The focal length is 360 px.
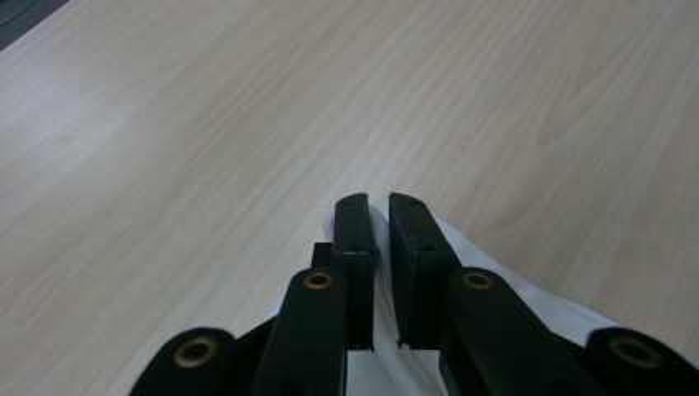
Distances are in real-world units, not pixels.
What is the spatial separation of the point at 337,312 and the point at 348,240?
21 mm

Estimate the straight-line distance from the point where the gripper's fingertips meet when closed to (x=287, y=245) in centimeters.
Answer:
10.3

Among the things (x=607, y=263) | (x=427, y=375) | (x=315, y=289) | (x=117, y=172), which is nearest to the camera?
(x=315, y=289)

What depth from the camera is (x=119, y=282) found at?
197 mm

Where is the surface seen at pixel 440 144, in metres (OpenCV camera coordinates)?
(0.058, -0.033, 0.224)

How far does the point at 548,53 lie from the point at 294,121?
18.4cm

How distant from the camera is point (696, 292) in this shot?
18.8 cm

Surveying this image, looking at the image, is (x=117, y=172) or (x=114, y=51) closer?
(x=117, y=172)

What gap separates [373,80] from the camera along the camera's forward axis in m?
0.243

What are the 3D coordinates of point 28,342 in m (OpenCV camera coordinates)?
(-0.168, 0.076, 0.187)

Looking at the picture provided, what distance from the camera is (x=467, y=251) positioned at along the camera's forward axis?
7.75 inches

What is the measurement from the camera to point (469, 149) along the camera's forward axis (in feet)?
0.728

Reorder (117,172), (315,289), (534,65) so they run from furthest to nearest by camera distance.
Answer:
(534,65)
(117,172)
(315,289)

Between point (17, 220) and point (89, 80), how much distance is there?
104mm

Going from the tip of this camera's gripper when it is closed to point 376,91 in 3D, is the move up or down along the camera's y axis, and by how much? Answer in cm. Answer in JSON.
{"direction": "up", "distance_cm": 7.7}

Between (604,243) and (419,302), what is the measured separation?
0.177m

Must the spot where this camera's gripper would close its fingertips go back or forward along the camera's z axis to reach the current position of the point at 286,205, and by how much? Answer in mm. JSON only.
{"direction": "forward", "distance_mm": 99}

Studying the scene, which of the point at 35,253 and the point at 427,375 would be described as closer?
the point at 427,375

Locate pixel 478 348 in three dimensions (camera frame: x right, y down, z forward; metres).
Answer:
(0.020, 0.023, 0.055)

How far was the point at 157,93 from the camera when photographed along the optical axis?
0.243 metres

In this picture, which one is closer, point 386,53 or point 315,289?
point 315,289

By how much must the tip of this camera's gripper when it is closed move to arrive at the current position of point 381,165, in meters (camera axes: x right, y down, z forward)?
(0.010, -0.026, 0.106)

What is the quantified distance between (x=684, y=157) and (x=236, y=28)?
1.014 ft

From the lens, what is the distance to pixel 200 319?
0.621 ft

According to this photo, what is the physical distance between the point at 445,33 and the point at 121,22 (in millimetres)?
243

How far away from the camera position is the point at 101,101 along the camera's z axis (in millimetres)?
241

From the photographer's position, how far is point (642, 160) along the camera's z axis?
217 millimetres
